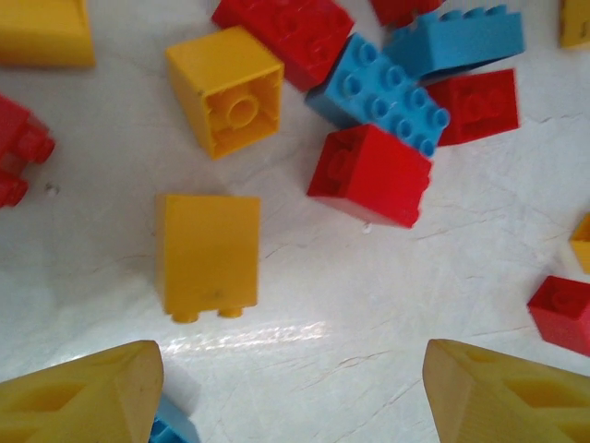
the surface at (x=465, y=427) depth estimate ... 7.3 centimetres
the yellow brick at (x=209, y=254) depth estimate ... 11.8 centimetres
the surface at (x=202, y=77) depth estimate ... 11.7 centimetres
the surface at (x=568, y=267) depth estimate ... 27.3 centimetres
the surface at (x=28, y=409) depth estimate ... 6.6 centimetres
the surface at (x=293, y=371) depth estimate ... 17.3 centimetres
